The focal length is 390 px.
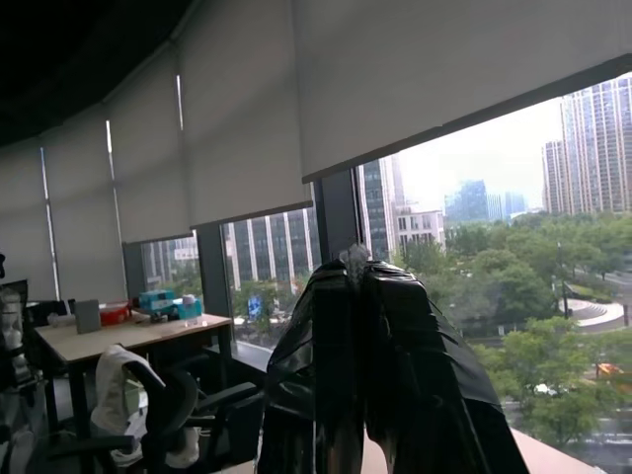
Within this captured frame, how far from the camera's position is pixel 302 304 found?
0.076 m

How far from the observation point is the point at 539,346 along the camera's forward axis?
84.3 cm

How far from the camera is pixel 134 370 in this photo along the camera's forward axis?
3.878 ft

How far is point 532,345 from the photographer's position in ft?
2.803

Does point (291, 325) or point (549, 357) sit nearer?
point (291, 325)

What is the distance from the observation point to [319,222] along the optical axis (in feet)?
3.801

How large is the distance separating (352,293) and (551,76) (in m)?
0.579

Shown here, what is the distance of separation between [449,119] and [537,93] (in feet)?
0.520

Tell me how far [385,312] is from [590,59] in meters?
0.566

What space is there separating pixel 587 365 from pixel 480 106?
0.565 metres

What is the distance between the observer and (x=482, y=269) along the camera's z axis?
0.921 m

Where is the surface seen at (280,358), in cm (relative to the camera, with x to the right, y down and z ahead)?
(-0.5, 2.0, 6.6)

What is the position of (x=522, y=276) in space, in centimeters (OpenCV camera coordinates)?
(45.9, 8.2, 85.1)

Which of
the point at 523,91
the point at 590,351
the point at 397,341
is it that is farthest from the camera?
the point at 590,351

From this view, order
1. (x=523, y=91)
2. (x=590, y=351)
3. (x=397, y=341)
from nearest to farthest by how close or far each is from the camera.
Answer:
(x=397, y=341) < (x=523, y=91) < (x=590, y=351)

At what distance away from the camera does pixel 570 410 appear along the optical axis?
808mm

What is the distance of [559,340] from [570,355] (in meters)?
0.035

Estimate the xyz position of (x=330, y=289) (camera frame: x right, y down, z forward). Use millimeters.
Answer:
(3, 10, 74)

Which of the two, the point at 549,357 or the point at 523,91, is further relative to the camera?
the point at 549,357

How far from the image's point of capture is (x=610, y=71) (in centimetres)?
45.8

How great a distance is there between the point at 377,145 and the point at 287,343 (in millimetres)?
791

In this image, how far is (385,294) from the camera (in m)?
0.072

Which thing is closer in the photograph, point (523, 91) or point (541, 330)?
point (523, 91)
